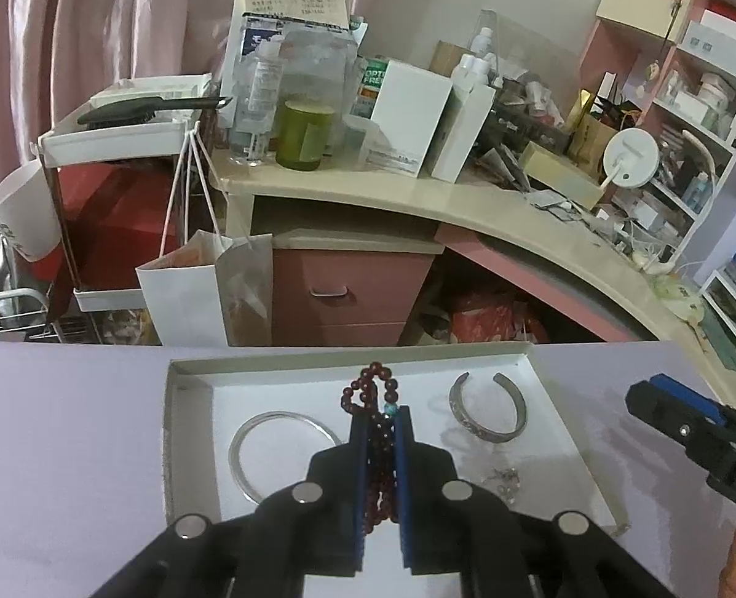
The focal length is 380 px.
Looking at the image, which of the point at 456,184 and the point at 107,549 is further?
the point at 456,184

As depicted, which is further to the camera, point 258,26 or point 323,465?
point 258,26

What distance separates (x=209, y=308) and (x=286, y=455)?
31.0 centimetres

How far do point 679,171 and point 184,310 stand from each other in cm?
109.7

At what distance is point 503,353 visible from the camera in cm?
31.5

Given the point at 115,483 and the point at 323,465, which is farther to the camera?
the point at 115,483

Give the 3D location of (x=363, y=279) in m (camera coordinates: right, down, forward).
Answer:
(-0.009, -0.036, 0.678)

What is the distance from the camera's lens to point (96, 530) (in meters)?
0.142

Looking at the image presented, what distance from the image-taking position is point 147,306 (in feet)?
1.679

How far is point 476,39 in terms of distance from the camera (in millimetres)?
742

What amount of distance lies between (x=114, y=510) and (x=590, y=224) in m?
0.950

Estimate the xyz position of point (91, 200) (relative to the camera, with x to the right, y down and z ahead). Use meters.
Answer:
(-0.400, -0.151, 0.429)

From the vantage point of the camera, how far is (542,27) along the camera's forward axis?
0.756m

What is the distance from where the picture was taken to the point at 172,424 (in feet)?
0.634

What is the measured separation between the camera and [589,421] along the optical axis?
0.300 meters

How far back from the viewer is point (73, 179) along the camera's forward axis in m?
0.439

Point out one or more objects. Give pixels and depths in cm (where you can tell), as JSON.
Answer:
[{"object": "tray", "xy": [185, 367], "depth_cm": 22.0}, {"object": "red bead strand", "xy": [373, 392]}]

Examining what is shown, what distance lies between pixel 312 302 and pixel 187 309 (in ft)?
0.839
